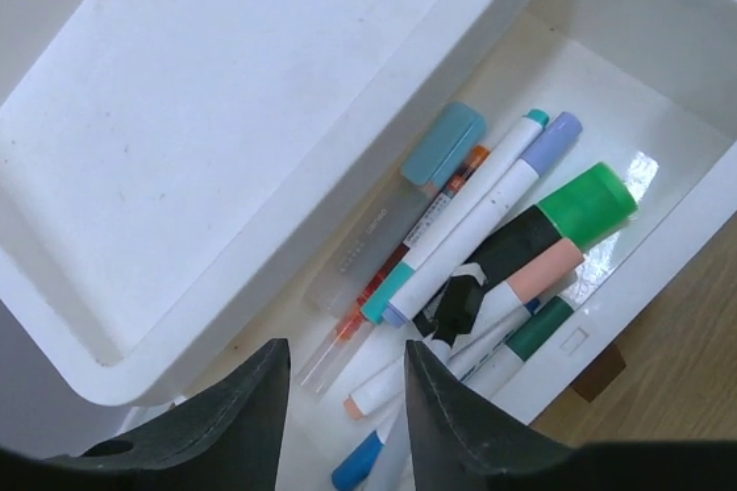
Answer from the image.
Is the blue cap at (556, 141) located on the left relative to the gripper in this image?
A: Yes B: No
B
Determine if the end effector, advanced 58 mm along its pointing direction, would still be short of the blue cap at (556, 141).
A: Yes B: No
A
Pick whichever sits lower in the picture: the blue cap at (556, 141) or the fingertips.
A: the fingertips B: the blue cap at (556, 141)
A
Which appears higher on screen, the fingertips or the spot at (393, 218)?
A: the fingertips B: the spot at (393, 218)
B
